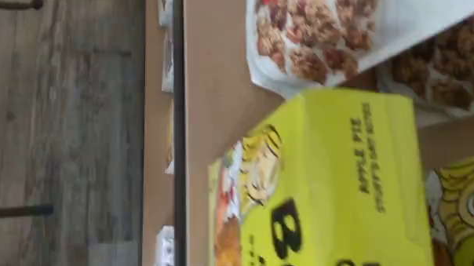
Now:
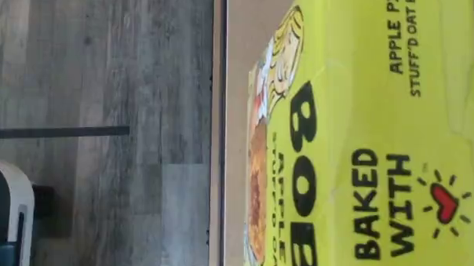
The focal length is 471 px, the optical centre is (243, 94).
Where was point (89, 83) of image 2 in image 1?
[10, 161]
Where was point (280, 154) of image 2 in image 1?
[260, 257]
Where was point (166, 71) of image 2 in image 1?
[95, 145]
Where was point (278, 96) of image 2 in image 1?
[254, 202]
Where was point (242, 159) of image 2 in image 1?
[206, 252]
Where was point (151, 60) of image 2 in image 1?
[79, 135]
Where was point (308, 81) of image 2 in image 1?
[291, 198]
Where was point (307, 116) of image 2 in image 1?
[291, 229]
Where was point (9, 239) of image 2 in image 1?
out of view
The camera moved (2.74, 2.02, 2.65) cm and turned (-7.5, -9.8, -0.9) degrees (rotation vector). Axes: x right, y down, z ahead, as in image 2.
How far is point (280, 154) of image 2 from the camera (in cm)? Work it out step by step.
In image 1: (260, 257)
Lens distortion: small
Without the rotation = (260, 257) rotated by (7.5, 9.8, 0.9) degrees = (338, 194)
Parallax in x = 338 - 280 = 58 px
Pixels from centre = 338 - 243 = 95 px
Depth = (focal length × move right - pixels from centre × move ahead) / parallax = (471 × 2.74 - 95 × 2.65) / 58 = (1290.54 - 251.75) / 58 = 1038.79 / 58 = 17.9 cm
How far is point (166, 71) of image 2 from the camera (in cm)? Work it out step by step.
In image 1: (95, 145)
Lens distortion: small
Without the rotation = (95, 145) rotated by (7.5, 9.8, 0.9) degrees = (180, 81)
Parallax in x = 180 - 166 = 14 px
Pixels from centre = 180 - 243 = -63 px
Depth = (focal length × move right - pixels from centre × move ahead) / parallax = (471 × 2.74 - (-63) × 2.65) / 14 = (1290.54 - (-166.95)) / 14 = 1457.49 / 14 = 104.1 cm
